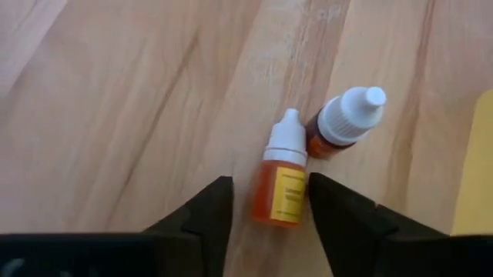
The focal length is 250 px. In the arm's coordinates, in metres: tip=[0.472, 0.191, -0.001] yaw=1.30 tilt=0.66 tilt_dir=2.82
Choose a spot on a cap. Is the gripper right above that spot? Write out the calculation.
Cap: pixel (285, 149)
Where the gripper would land: (271, 181)
Error right in the image ≈ 0.003 m
Error up in the image ≈ 0.011 m
Image right, in the arm's axes = (cos(yaw), sin(yaw)) = (cos(1.30), sin(1.30)) = (0.267, 0.964)
Image up, in the arm's axes = (-sin(yaw), cos(yaw)) = (-0.964, 0.267)
Move = error right × image right + error up × image up = 0.003 × (0.267, 0.964) + 0.011 × (-0.964, 0.267) = (-0.010, 0.006) m
Target = tip + move = (0.472, 0.191) + (-0.010, 0.006) = (0.462, 0.197) m
Length of the move = √((-0.010)² + 0.006²) = 0.012 m
Lined up (within 0.02 m)? 0.012 < 0.02, so yes
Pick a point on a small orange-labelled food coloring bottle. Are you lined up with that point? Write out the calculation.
Small orange-labelled food coloring bottle: pixel (280, 183)
Where the gripper would land: (271, 181)
Error right in the image ≈ 0.001 m
Error up in the image ≈ -0.002 m
Image right, in the arm's axes = (cos(yaw), sin(yaw)) = (cos(1.30), sin(1.30)) = (0.267, 0.964)
Image up, in the arm's axes = (-sin(yaw), cos(yaw)) = (-0.964, 0.267)
Move = error right × image right + error up × image up = 0.001 × (0.267, 0.964) + (-0.002) × (-0.964, 0.267) = (0.002, 0.000) m
Target = tip + move = (0.472, 0.191) + (0.002, 0.000) = (0.474, 0.191) m
Length of the move = √(0.002² + 0.000²) = 0.002 m
Lined up (within 0.02 m)? 0.002 < 0.02, so yes
